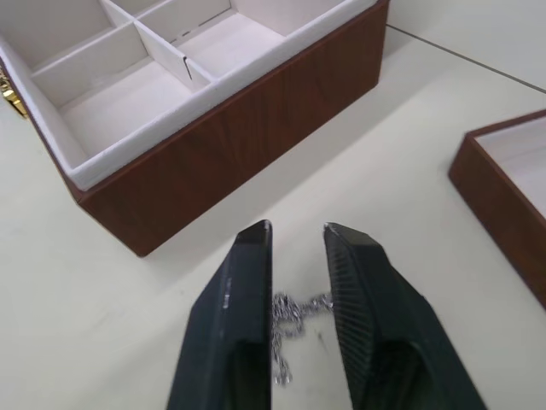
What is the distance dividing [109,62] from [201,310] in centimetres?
22.3

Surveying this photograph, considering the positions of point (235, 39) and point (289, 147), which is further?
point (235, 39)

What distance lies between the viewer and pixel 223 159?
15.2 centimetres

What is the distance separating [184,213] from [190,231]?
10 millimetres

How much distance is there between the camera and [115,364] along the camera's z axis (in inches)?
5.26

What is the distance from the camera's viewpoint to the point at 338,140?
0.18 meters

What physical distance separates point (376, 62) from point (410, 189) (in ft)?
0.25

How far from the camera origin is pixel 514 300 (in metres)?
0.13

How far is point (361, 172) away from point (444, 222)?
0.148 feet

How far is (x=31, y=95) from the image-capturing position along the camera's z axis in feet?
0.52

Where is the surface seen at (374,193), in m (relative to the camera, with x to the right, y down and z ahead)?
(0.050, -0.006, 0.160)

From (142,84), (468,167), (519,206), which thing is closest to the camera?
(519,206)

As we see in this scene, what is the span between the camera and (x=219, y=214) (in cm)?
16.7

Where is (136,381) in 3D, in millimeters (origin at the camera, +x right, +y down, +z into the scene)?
(-52, 68, 129)

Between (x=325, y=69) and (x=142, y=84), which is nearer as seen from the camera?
(x=325, y=69)

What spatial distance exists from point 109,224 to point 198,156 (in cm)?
4.5

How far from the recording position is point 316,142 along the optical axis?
0.598ft

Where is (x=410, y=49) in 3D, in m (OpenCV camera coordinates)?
(0.090, -0.101, 0.212)

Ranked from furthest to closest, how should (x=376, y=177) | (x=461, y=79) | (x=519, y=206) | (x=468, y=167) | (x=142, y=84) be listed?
(x=142, y=84) > (x=461, y=79) > (x=376, y=177) > (x=468, y=167) > (x=519, y=206)

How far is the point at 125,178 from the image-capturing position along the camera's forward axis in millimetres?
125

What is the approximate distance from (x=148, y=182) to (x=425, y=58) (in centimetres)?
18.3

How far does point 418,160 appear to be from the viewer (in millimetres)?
167

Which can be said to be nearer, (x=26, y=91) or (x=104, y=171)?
(x=104, y=171)
